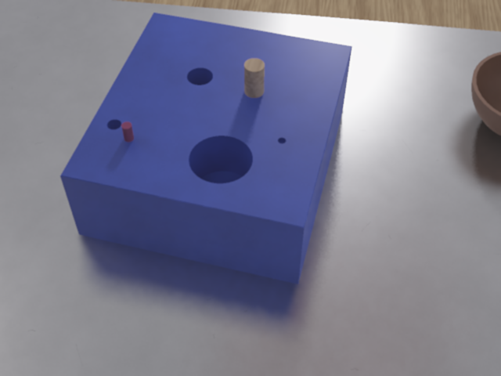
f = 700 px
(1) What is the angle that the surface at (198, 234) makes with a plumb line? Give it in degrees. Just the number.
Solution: 0
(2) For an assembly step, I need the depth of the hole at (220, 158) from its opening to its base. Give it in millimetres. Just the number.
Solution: 38
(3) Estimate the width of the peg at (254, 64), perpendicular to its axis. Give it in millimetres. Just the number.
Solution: 14
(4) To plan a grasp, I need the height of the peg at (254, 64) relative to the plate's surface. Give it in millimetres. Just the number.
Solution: 25
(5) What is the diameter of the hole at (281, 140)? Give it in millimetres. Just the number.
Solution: 6
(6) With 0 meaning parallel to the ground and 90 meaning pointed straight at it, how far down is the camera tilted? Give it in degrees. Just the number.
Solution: 51
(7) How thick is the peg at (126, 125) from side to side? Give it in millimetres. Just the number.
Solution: 7
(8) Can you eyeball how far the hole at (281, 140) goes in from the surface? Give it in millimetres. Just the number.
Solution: 4
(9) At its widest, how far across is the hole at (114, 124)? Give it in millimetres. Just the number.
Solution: 10
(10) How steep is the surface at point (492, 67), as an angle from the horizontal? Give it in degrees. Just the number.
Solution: 74
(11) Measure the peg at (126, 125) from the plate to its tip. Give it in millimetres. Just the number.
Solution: 13
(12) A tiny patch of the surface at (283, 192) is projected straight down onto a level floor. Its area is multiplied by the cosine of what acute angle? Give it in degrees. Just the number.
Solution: 0
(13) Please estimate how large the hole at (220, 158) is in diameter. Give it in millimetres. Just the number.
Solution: 43
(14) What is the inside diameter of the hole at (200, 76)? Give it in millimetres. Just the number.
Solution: 20
